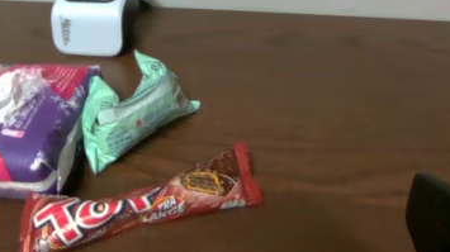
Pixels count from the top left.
Input: What's the remaining forward stroke to the green pack at column 118, row 122? (in inches)
Output: 8.2
Input: Relative to my fingertips, how far to the side is the green pack at column 118, row 122? (in inches) Use signs: + is right.
Output: -2.3
